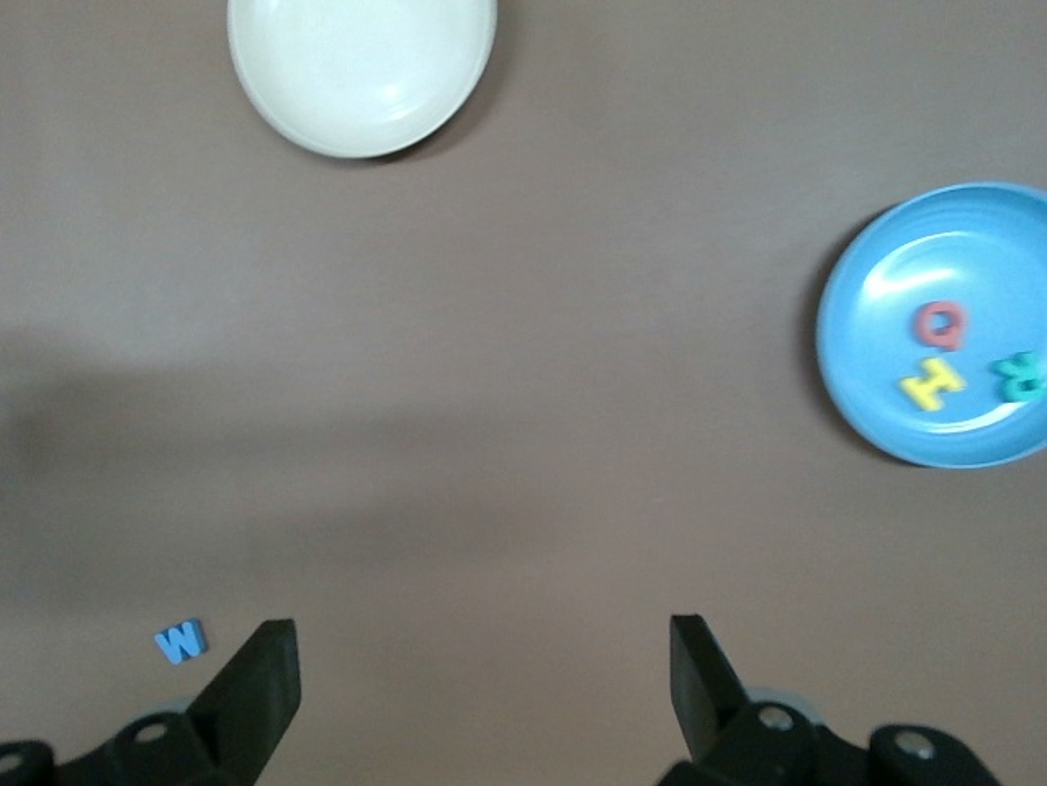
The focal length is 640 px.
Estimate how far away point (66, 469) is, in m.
0.551
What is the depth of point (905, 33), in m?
0.443
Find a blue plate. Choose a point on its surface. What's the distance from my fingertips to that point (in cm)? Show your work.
Where the fingertips would meet: at (485, 626), depth ≈ 16.4 cm
Blue plate: at (933, 315), depth ≈ 45.3 cm
Forward = object depth − fingertip depth = 45.3 − 16.4 = 28.9 cm
Right of the fingertips ≈ 30.4 cm
Down from the fingertips ≈ -11.8 cm
Distance = √(forward² + right² + down²) = √(28.9² + 30.4² + (-11.8)²) = 43.6 cm
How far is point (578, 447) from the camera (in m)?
0.500
